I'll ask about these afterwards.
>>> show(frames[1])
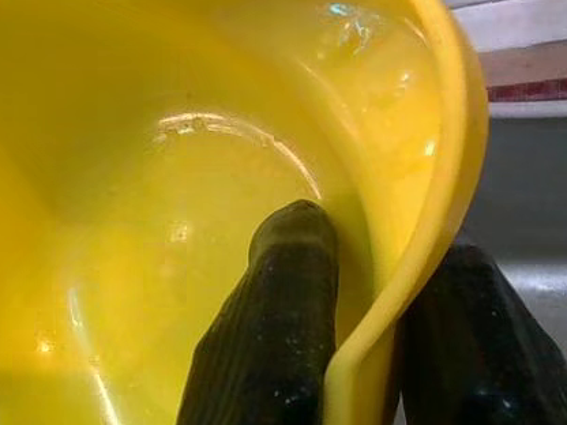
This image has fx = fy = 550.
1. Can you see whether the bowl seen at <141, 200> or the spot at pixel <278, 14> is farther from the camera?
The bowl seen at <141, 200>.
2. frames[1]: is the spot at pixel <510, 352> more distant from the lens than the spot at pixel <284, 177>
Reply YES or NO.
NO
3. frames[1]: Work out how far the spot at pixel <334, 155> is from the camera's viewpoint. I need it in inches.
It's 3.8 inches away.
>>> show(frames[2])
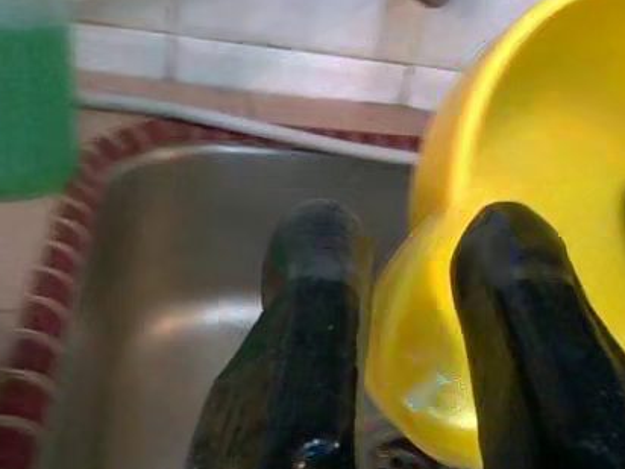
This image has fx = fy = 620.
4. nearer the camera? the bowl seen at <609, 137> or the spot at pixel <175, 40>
the bowl seen at <609, 137>
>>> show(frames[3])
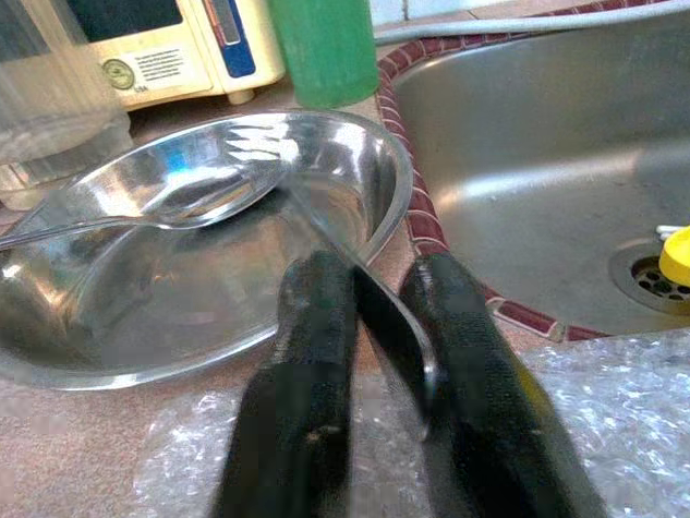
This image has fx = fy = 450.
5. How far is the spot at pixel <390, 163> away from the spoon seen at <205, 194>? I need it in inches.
The distance is about 4.2 inches.
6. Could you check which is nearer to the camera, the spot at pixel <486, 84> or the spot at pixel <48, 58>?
I'd say the spot at pixel <48, 58>.
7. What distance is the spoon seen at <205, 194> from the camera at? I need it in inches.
It's 9.1 inches away.
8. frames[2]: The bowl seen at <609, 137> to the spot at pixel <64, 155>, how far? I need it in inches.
Somewhere around 10.0 inches.
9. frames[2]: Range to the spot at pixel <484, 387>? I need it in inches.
Around 3.1 inches.
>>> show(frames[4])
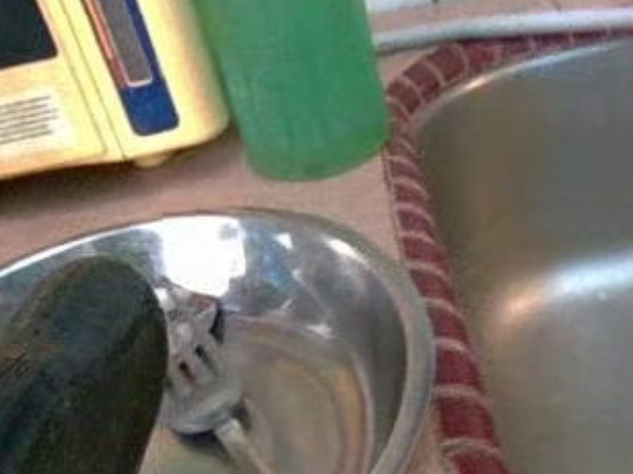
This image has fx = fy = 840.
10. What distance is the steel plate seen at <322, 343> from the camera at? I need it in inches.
The camera is 8.6 inches from the steel plate seen at <322, 343>.
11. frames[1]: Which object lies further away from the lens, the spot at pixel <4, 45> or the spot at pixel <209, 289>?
The spot at pixel <209, 289> is farther.
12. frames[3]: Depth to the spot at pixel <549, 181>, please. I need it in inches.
Somewhere near 16.9 inches.
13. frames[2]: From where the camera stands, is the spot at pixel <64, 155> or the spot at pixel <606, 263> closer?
The spot at pixel <606, 263> is closer to the camera.
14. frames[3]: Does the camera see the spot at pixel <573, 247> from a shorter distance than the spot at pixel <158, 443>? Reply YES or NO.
NO
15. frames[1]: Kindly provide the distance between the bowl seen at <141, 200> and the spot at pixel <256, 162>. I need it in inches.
~1.2 inches
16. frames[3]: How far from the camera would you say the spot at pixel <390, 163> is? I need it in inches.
It's about 7.0 inches away.
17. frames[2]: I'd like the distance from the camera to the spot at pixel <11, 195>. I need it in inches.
Looks like 11.8 inches.
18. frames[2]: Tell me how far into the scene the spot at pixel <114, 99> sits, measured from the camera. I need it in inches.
15.9 inches or so.
